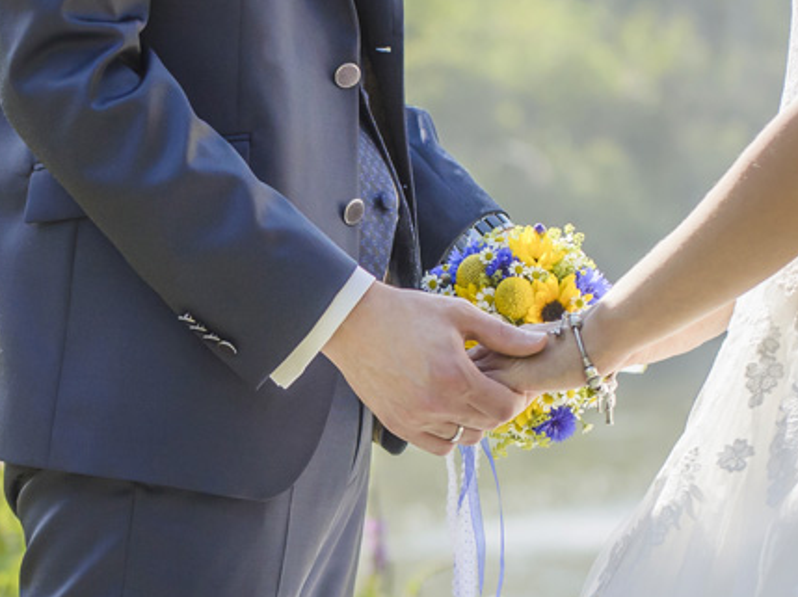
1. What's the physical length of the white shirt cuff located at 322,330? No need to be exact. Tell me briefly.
Best guess, 0.1 meters.
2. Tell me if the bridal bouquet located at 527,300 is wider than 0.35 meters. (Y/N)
N
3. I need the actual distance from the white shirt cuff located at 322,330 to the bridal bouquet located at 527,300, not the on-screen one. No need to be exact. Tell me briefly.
It's about 0.2 meters.
